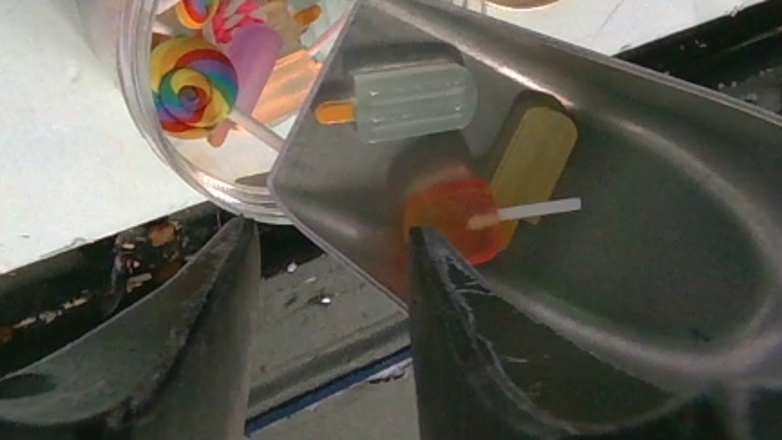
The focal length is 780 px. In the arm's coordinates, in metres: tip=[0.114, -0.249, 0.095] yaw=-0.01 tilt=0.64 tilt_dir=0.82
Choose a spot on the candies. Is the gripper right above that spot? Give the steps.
Candies: at (228, 47)
Spot straight below the gripper: (265, 177)
Offset right in the image ≈ 0.000 m
Offset up in the image ≈ 0.025 m
Image right, in the arm's axes = (cos(yaw), sin(yaw)) = (cos(-0.01), sin(-0.01)) = (1.000, -0.010)
Image up, in the arm's axes = (-sin(yaw), cos(yaw)) = (0.010, 1.000)
Move = offset right × image right + offset up × image up = 0.000 × (1.000, -0.010) + 0.025 × (0.010, 1.000) = (0.000, 0.025) m
Target = tip + move = (0.114, -0.249) + (0.000, 0.025) = (0.114, -0.224) m
Distance to move = √(0.000² + 0.025²) = 0.025 m
Lined up (within 0.02 m)? 0.025 ≥ 0.02, so no
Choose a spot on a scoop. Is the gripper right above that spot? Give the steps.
Scoop: at (690, 239)
Spot straight below the gripper: (265, 177)
Offset right in the image ≈ 0.086 m
Offset up in the image ≈ -0.015 m
Image right, in the arm's axes = (cos(yaw), sin(yaw)) = (cos(-0.01), sin(-0.01)) = (1.000, -0.010)
Image up, in the arm's axes = (-sin(yaw), cos(yaw)) = (0.010, 1.000)
Move = offset right × image right + offset up × image up = 0.086 × (1.000, -0.010) + (-0.015) × (0.010, 1.000) = (0.086, -0.016) m
Target = tip + move = (0.114, -0.249) + (0.086, -0.016) = (0.200, -0.265) m
Distance to move = √(0.086² + (-0.016)²) = 0.087 m
Lined up (within 0.02 m)? 0.087 ≥ 0.02, so no
